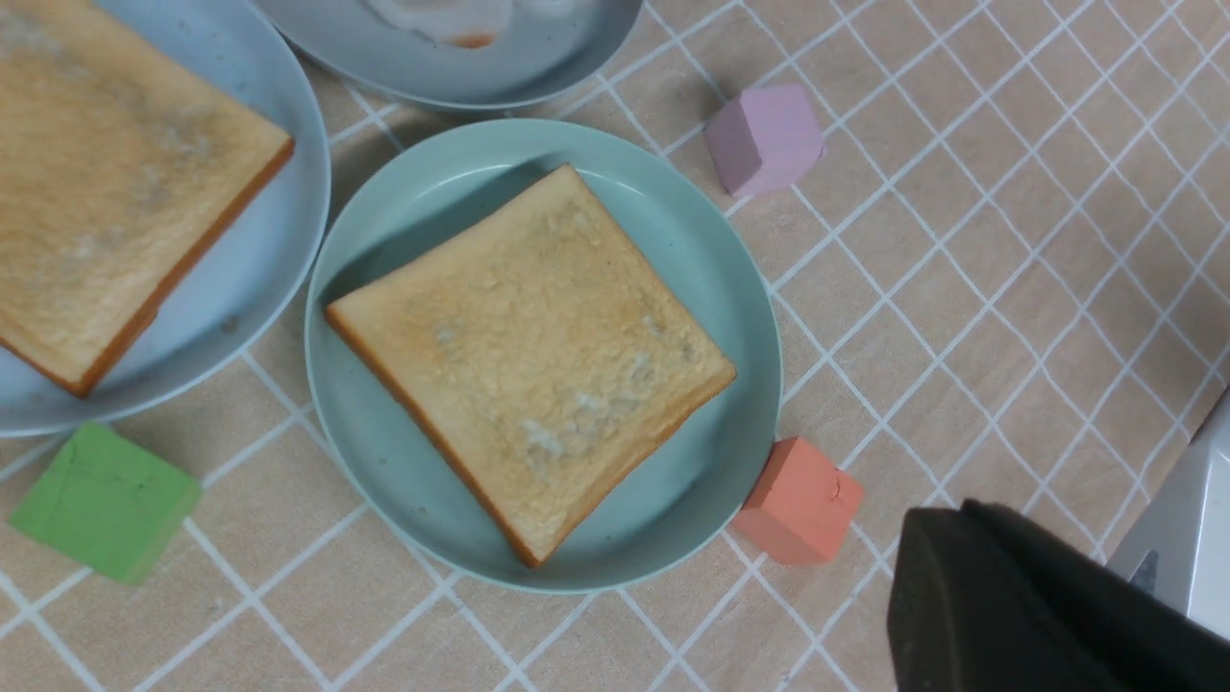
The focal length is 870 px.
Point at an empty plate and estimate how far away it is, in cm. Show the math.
Pixel: (711, 249)
Edges: (306, 357), (781, 357)
Apparent span = 781 - 306 = 475 px
Real span ≈ 18.9 cm
Depth = focal length × real span / apparent span = 870 × 18.9 / 475 = 34.6 cm
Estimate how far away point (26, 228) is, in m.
0.282
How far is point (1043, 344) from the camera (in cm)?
45.8
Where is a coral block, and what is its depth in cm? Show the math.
Pixel: (802, 500)
Edges: (772, 559), (828, 458)
Apparent span = √((828 - 772)² + (559 - 458)²) = 115 px
Real span ≈ 4.8 cm
Depth = focal length × real span / apparent span = 870 × 4.8 / 115 = 36.3 cm
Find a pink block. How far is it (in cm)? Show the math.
Pixel: (767, 138)
Edges: (712, 159), (816, 119)
Apparent span = √((816 - 712)² + (159 - 119)²) = 111 px
Real span ≈ 5.0 cm
Depth = focal length × real span / apparent span = 870 × 5.0 / 111 = 39.2 cm
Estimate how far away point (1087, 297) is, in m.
0.481
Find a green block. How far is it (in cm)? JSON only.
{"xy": [101, 500], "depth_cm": 25.3}
